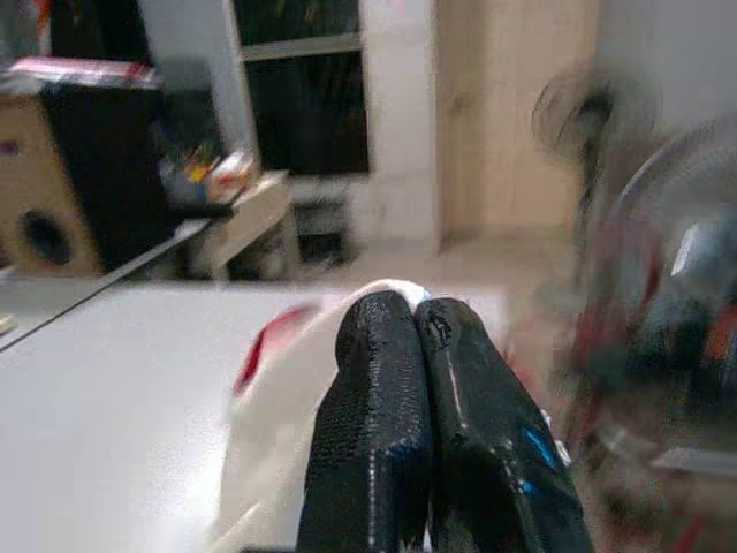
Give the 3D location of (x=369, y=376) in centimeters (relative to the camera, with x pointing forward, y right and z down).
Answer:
(6.6, 0.0, 1.4)

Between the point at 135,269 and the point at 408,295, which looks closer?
the point at 408,295

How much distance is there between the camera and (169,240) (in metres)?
1.081

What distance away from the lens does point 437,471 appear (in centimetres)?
6.2

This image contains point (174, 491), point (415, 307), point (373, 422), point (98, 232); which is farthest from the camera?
point (98, 232)

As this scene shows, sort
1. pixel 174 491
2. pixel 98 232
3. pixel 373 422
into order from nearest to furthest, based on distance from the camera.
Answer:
1. pixel 373 422
2. pixel 174 491
3. pixel 98 232

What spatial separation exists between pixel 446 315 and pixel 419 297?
0.047ft

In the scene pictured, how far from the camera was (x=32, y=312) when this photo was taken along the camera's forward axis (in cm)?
79.9

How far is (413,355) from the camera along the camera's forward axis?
0.238ft

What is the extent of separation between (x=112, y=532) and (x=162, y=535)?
45mm

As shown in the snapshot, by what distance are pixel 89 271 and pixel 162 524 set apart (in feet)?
2.178

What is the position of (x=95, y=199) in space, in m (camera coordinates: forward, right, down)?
(0.871, -0.514, -0.147)

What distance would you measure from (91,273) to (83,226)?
96 mm

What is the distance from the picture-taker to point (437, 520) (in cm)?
6.4

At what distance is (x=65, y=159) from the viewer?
2.684ft

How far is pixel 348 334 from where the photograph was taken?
8.2 centimetres

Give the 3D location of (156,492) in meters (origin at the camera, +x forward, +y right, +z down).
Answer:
(0.431, -0.198, 0.196)

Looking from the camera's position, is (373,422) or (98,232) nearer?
(373,422)

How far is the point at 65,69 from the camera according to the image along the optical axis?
85.7 centimetres

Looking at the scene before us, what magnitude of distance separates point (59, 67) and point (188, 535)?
0.874m

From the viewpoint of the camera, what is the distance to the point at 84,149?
2.774 ft

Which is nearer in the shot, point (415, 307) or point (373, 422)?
point (373, 422)

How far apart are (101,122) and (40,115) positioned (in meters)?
0.100
